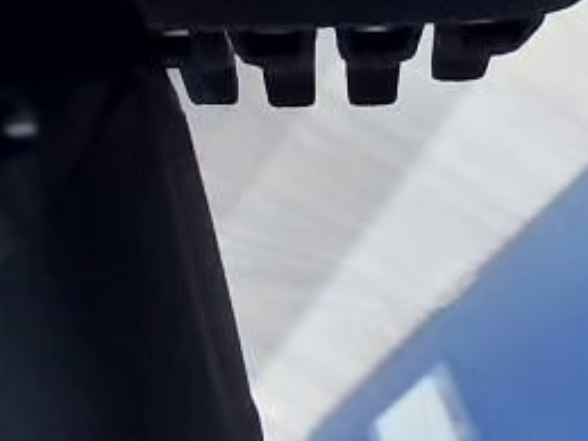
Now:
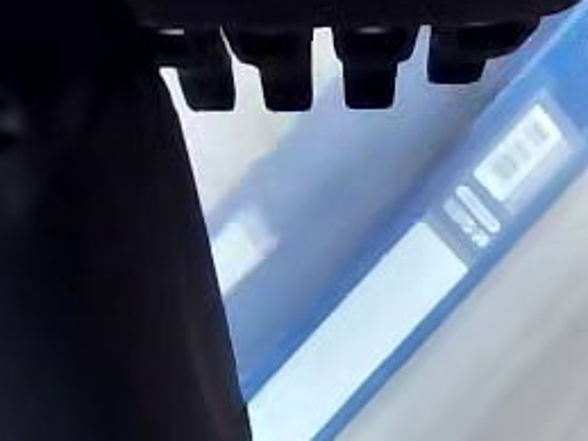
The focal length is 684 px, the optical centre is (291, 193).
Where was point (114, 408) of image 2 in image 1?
on the gripper
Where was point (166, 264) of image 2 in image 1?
on the gripper
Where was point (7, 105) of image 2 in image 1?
on the gripper
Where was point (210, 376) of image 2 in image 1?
on the gripper
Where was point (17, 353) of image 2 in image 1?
on the gripper
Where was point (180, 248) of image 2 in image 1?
on the gripper
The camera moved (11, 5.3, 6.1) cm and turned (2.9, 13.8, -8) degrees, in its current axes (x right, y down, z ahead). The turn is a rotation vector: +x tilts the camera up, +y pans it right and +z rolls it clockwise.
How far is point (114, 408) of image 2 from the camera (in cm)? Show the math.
Same point in image 1: it moves with the camera, so can't triangulate
Estimated depth ≈ 5.8 cm
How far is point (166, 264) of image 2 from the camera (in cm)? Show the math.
Same point in image 1: it moves with the camera, so can't triangulate
Estimated depth ≈ 6.7 cm
